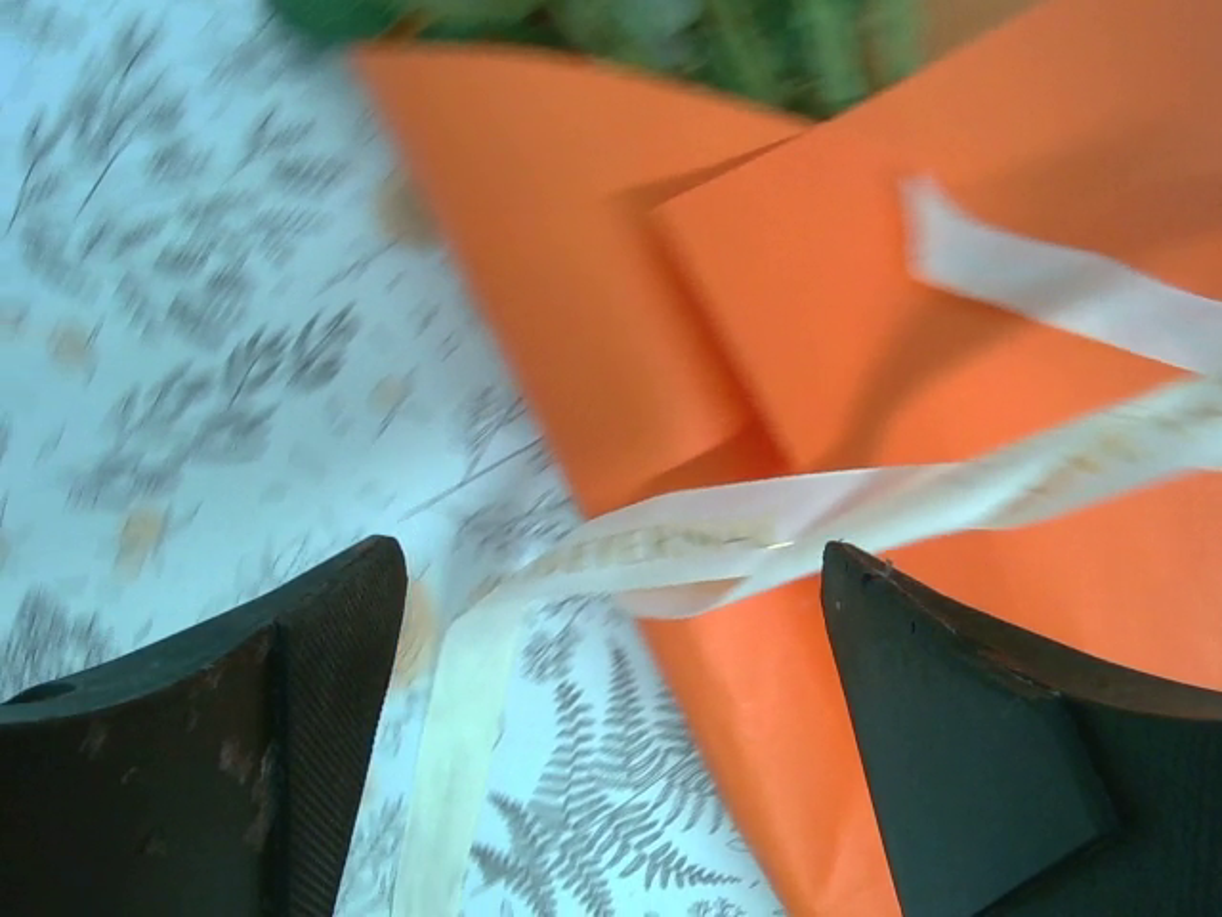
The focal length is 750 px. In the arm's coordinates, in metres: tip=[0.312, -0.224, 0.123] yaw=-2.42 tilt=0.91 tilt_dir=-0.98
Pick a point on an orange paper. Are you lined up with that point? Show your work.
Orange paper: at (680, 253)
Spot straight below the gripper: (579, 534)
Offset right in the picture ~ 0.026 m
Offset up in the picture ~ 0.075 m
Picture right, in the arm's axes = (cos(yaw), sin(yaw)) = (cos(-2.42), sin(-2.42)) = (-0.751, -0.661)
Picture up, in the arm's axes = (-sin(yaw), cos(yaw)) = (0.661, -0.751)
Move = offset right * picture right + offset up * picture up = 0.026 * (-0.751, -0.661) + 0.075 * (0.661, -0.751) = (0.030, -0.074) m
New position = tip + move = (0.312, -0.224) + (0.030, -0.074) = (0.342, -0.298) m
Distance to move = sqrt(0.030**2 + (-0.074)**2) = 0.080 m
Lined up (within 0.02 m)? 0.080 >= 0.02, so no
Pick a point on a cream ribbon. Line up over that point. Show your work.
Cream ribbon: at (690, 553)
Spot straight below the gripper: (579, 534)
Offset right in the picture ~ 0.028 m
Offset up in the picture ~ -0.005 m
Picture right, in the arm's axes = (cos(yaw), sin(yaw)) = (cos(-2.42), sin(-2.42)) = (-0.751, -0.661)
Picture up, in the arm's axes = (-sin(yaw), cos(yaw)) = (0.661, -0.751)
Move = offset right * picture right + offset up * picture up = 0.028 * (-0.751, -0.661) + (-0.005) * (0.661, -0.751) = (-0.024, -0.015) m
New position = tip + move = (0.312, -0.224) + (-0.024, -0.015) = (0.288, -0.239) m
Distance to move = sqrt((-0.024)**2 + (-0.015)**2) = 0.028 m
Lined up to begin with (within 0.02 m)? 0.028 >= 0.02, so no
